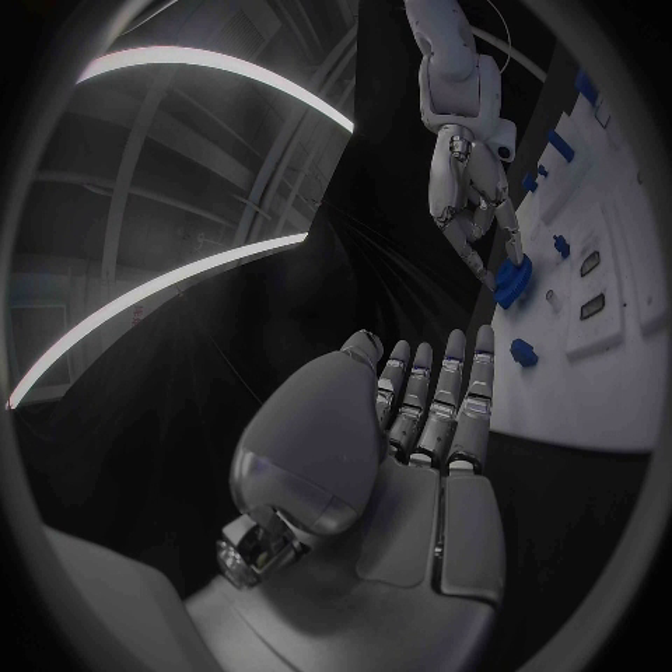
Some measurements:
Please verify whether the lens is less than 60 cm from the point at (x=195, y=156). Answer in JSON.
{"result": false}
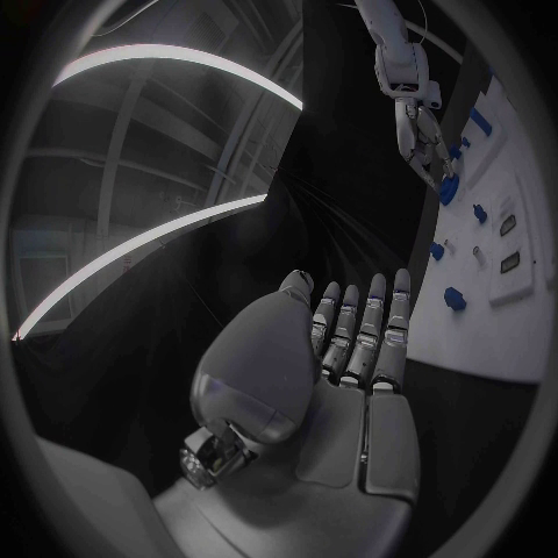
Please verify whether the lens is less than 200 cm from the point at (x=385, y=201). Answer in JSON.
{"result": true}
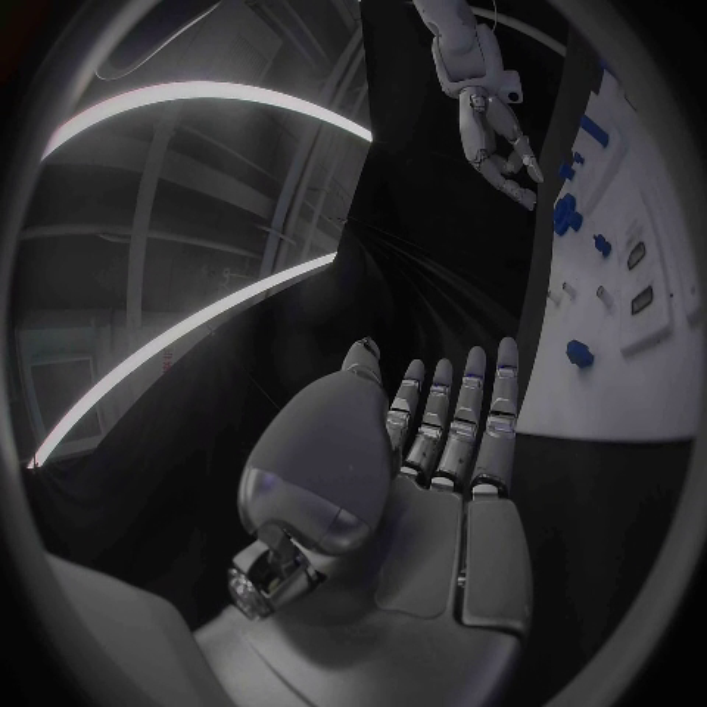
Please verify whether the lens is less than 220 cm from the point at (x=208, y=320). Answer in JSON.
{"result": true}
